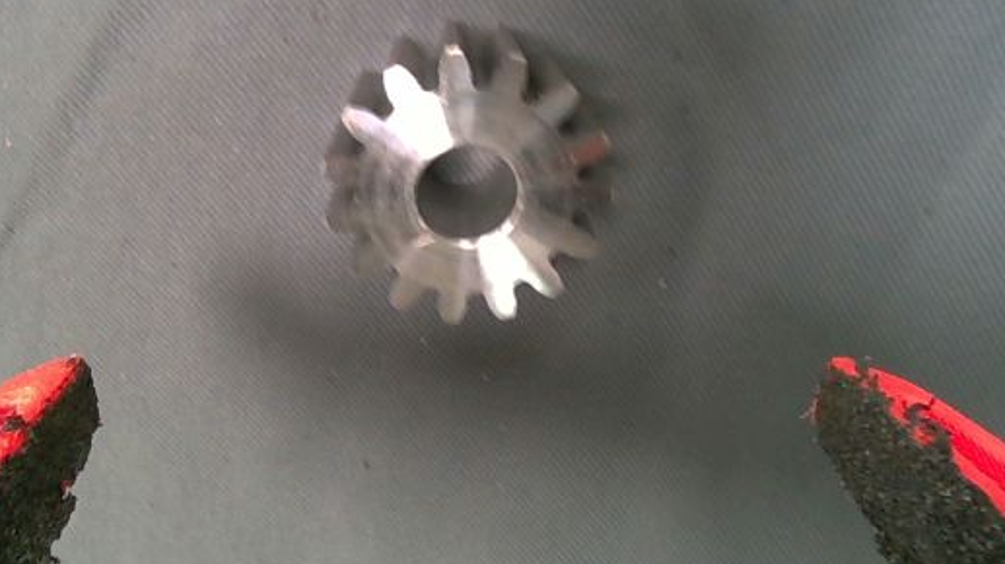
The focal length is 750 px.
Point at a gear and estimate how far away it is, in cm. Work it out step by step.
Pixel: (461, 189)
Opposite edges: (366, 78), (553, 265)
Size in the image = sqrt((553 - 366)^2 + (265 - 78)^2) = 264 px
Physical size ≈ 4.5 cm
Depth = focal length * physical size / size in the image = 750 * 4.5 / 264 = 12.8 cm
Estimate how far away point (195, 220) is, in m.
0.139
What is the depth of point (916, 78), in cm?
12.3
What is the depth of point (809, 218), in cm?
13.3
